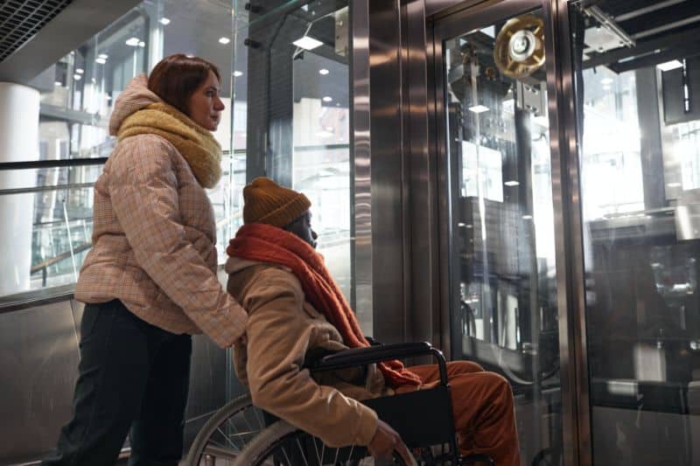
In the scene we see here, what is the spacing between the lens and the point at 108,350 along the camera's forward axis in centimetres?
158

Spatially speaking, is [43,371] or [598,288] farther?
[43,371]

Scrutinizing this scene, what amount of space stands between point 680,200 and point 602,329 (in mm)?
566

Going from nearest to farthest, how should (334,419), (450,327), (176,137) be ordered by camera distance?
(334,419) < (176,137) < (450,327)

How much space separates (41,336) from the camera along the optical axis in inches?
131

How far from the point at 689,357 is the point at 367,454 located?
1374mm

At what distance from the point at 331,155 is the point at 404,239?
0.53 metres

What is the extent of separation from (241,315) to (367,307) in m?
1.31

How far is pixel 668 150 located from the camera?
243 centimetres

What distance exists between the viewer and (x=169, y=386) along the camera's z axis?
1.81 metres

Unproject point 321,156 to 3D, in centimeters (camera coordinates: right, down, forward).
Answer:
(-13, -36, 302)

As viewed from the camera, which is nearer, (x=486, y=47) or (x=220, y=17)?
(x=486, y=47)

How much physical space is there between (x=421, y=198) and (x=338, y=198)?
41cm

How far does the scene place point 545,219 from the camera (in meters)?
2.69

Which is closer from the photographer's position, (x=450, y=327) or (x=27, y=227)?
(x=450, y=327)

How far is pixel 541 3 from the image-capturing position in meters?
2.78

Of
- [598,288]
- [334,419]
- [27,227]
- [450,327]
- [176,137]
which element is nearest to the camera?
[334,419]

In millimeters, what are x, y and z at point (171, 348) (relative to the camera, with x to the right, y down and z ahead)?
(-499, 322, 1797)

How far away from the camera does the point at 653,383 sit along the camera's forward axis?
2.40 meters

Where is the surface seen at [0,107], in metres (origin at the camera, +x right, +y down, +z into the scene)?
(-3.43, -1.23, 6.31)

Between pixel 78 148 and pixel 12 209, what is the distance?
8.95 meters

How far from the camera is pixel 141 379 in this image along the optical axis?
1.63 metres

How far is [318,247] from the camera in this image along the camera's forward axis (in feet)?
9.84
